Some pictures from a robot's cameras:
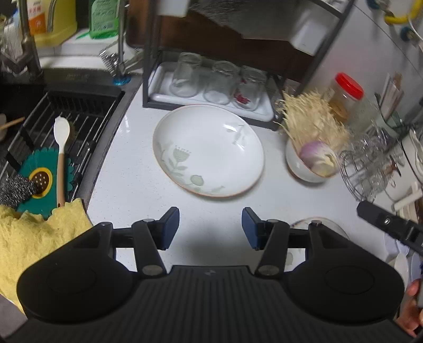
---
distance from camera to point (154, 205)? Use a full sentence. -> In camera coordinates, point (154, 205) has a depth of 10.8 inches.
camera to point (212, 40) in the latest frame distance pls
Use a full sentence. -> The estimated depth of point (212, 40) in the latest frame from the camera is 13.1 inches.
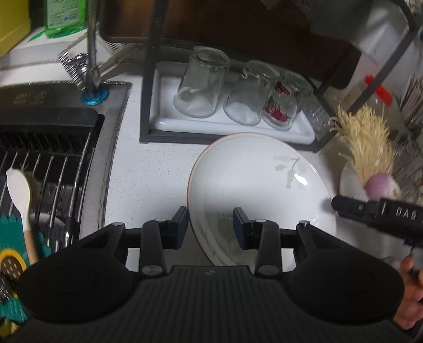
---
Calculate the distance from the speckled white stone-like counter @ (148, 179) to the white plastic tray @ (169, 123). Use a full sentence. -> The direct distance between the speckled white stone-like counter @ (148, 179) and the white plastic tray @ (169, 123) works out to 2.7 inches.
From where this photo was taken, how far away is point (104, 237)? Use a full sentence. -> Relative to the camera, point (104, 237) sits at a depth of 3.1 inches.
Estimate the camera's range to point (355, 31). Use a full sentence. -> Point (355, 31) has a depth from the camera of 5.7 inches.
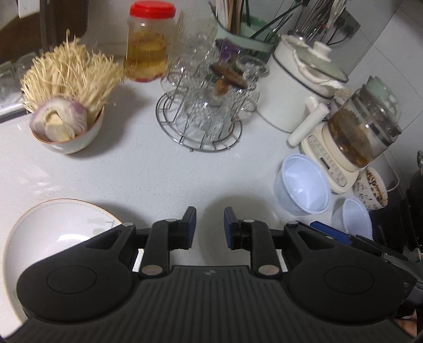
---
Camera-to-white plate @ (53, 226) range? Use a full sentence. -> Looking through the camera, the white plate @ (53, 226) is about 6.8 inches away.
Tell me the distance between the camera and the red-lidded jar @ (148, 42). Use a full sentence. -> In this image, the depth of the red-lidded jar @ (148, 42) is roughly 12.6 inches.
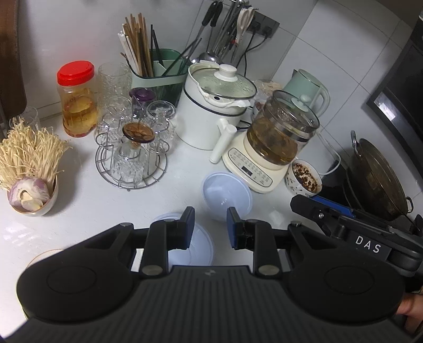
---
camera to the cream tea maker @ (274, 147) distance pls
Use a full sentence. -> The estimated depth of the cream tea maker @ (274, 147) from the camera is 18.9 inches.
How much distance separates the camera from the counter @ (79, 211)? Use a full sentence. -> The estimated depth of the counter @ (79, 211) from the camera is 12.4 inches.
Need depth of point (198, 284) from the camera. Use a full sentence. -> From the viewpoint of this photo, point (198, 284) is 2.1 inches away.
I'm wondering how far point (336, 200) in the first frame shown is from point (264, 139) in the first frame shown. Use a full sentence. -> The straight-line distance between point (264, 139) in the first frame shown and point (336, 200) in the first frame shown is 8.4 inches.
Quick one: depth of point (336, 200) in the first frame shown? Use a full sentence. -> The camera is separated from point (336, 200) in the first frame shown by 14.6 inches.
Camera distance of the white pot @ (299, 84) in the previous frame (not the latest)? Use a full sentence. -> Looking through the camera, the white pot @ (299, 84) in the previous frame (not the latest) is about 13.2 inches away.
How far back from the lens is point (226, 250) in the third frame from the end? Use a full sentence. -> The distance from the camera to point (226, 250) in the third frame from the end is 6.9 inches.
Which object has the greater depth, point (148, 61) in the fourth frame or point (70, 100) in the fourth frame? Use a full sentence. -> Measured from the camera, the farther of point (148, 61) in the fourth frame and point (70, 100) in the fourth frame is point (148, 61) in the fourth frame.
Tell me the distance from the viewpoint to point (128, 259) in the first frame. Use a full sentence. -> Looking through the camera, point (128, 259) in the first frame is about 8.8 inches away.
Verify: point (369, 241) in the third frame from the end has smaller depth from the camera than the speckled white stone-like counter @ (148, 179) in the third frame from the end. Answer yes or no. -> No
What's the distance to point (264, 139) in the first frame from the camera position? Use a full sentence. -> Point (264, 139) in the first frame sits 15.9 inches from the camera.
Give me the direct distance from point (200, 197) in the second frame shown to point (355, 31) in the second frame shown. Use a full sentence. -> As the crow flies, point (200, 197) in the second frame shown to point (355, 31) in the second frame shown is 10.4 inches.
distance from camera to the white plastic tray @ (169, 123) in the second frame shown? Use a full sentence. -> The range from the camera to the white plastic tray @ (169, 123) in the second frame shown is 8.7 inches.
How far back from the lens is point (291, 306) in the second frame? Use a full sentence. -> In camera coordinates, point (291, 306) in the second frame has a depth of 1.6 inches.
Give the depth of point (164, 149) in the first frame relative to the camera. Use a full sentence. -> The estimated depth of point (164, 149) in the first frame from the camera is 12.2 inches.
